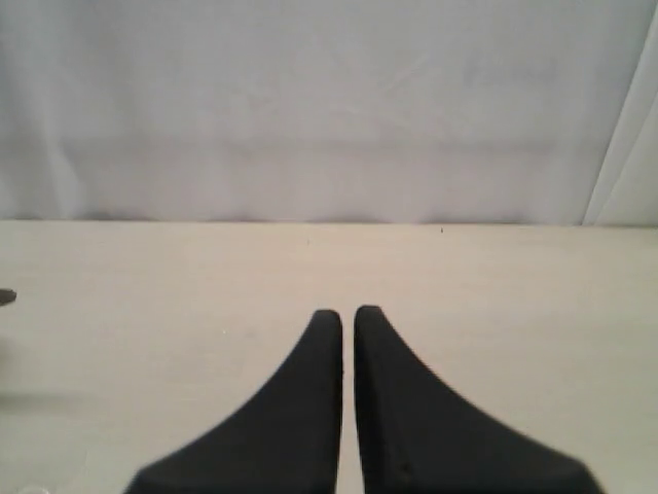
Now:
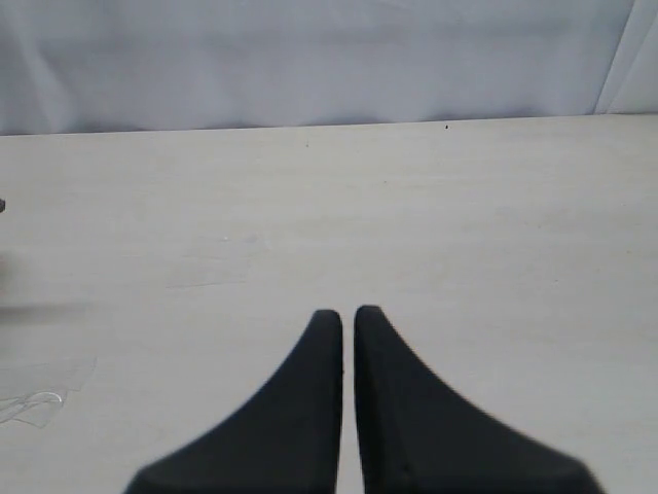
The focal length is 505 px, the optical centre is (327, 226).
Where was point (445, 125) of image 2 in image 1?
[441, 228]
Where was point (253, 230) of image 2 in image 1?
[252, 325]
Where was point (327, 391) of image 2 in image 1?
on the gripper
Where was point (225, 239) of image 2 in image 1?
[224, 333]
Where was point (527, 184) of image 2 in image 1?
[522, 291]
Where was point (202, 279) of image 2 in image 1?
[198, 375]
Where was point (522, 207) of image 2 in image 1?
[517, 314]
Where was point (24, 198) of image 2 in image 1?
[27, 282]
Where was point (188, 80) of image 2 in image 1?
[199, 176]
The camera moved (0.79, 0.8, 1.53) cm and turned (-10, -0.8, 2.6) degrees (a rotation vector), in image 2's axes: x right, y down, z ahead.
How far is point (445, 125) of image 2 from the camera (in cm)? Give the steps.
Match in image 1: (441, 228)
Lens distortion: small
Without the rotation = (441, 228) rotated by (10, 0.8, -2.6) degrees = (448, 133)
Shift in y = 133 − 125 = 8 px, too small to triangulate
Estimated depth ≈ 68.7 cm
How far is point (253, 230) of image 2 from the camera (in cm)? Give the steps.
Match in image 1: (252, 325)
Lens distortion: small
Without the rotation = (252, 325) rotated by (10, 0.8, -2.6) degrees = (263, 239)
Shift in x = 263 − 253 = 10 px
Pixels from centre = 263 − 327 = -64 px
Depth = (focal length × move right − pixels from centre × move ahead) ÷ shift = (505 × 0.79 − (-64) × 1.53) ÷ 10 = (398.95 − (-97.92)) ÷ 10 = 496.87 ÷ 10 = 49.7 cm
